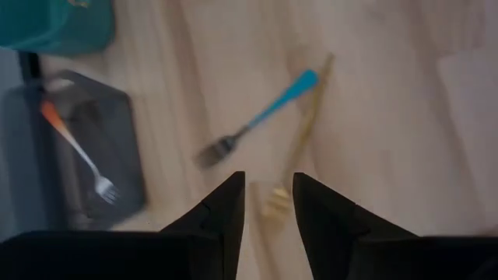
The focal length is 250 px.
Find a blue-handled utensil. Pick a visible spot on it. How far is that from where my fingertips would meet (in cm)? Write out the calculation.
Where the fingertips would meet: pixel (274, 186), depth ≈ 11.0 cm
Blue-handled utensil: pixel (216, 151), depth ≈ 31.2 cm
Forward = object depth - fingertip depth = 31.2 - 11.0 = 20.2 cm
Right of the fingertips ≈ -5.2 cm
Down from the fingertips ≈ -0.8 cm
Total distance = sqrt(forward^2 + right^2 + down^2) = sqrt(20.2^2 + (-5.2)^2 + (-0.8)^2) = 20.9 cm
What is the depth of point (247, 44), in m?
0.303
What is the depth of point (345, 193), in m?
0.270
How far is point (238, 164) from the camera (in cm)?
30.6
